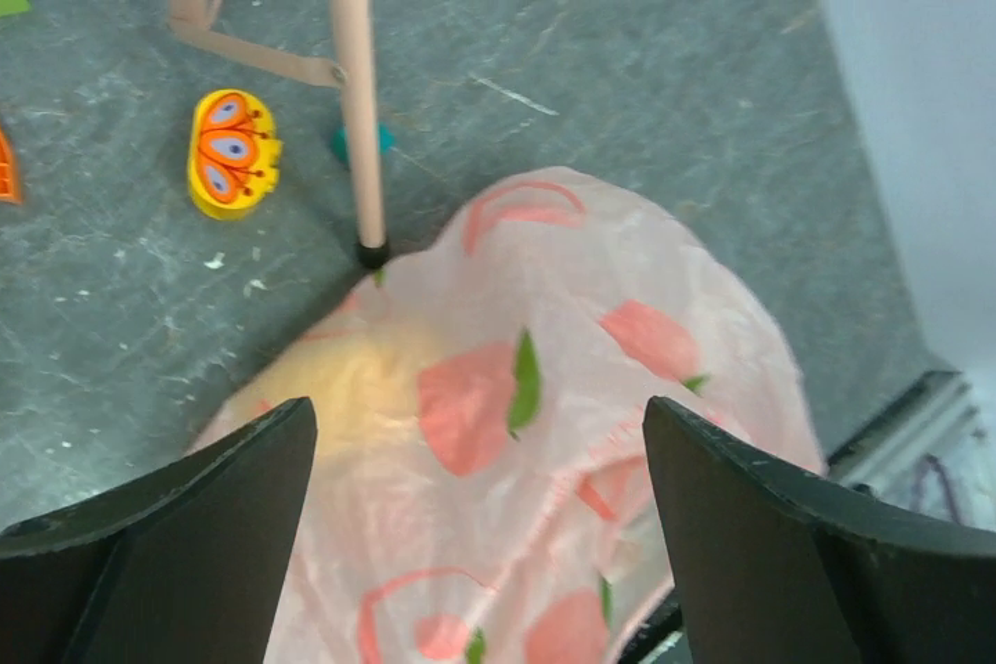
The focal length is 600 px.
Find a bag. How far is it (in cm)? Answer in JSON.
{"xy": [483, 367], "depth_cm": 29.3}
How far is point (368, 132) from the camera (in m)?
0.253
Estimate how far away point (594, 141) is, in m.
0.448
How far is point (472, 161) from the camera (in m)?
0.404
